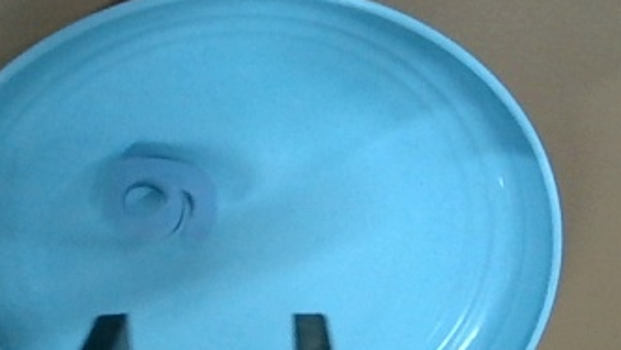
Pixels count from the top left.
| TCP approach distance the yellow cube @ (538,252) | Not in frame |
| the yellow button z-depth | No yellow button in this image |
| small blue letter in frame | YES |
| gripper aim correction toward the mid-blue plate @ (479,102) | 75 mm right and 49 mm up |
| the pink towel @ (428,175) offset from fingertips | Not visible |
